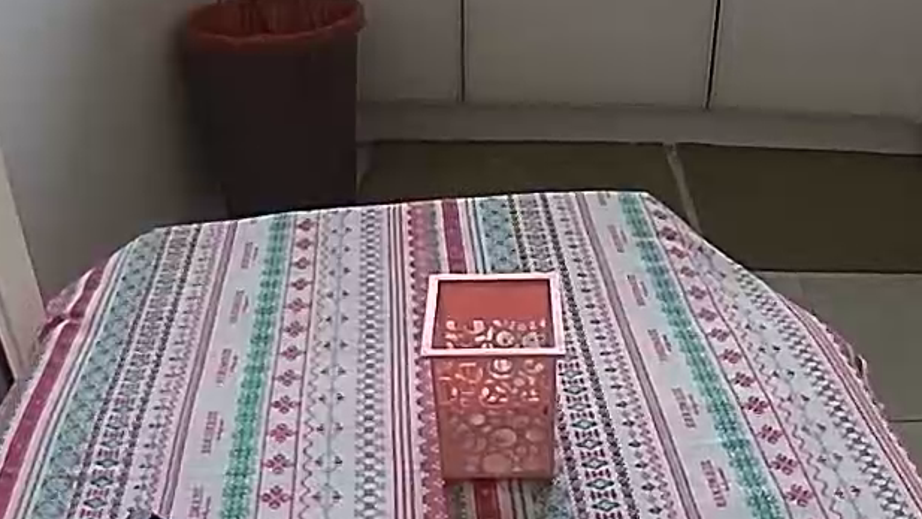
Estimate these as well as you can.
What's the overall length of the pink basket?
12.0 cm
Can I get the width of the pink basket?
6.7 cm
Determine the distance from the pink basket at (507, 412) to the bin at (266, 60).
79.6 cm
